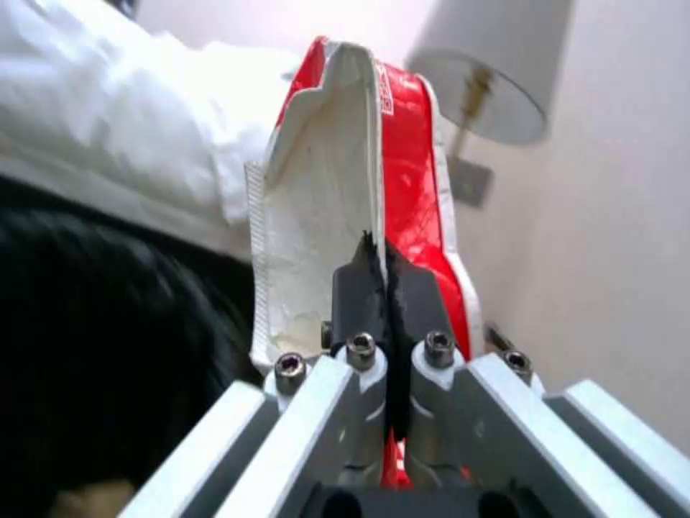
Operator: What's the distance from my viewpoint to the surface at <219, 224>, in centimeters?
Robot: 67.9 centimeters.
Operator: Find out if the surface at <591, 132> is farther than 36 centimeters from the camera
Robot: Yes.
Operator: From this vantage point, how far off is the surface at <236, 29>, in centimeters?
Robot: 201.6 centimeters.
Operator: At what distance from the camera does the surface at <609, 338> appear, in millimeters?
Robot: 770 millimeters.
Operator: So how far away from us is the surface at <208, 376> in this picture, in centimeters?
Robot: 28.1 centimeters.
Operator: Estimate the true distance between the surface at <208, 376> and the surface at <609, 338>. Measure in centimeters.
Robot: 85.0 centimeters.
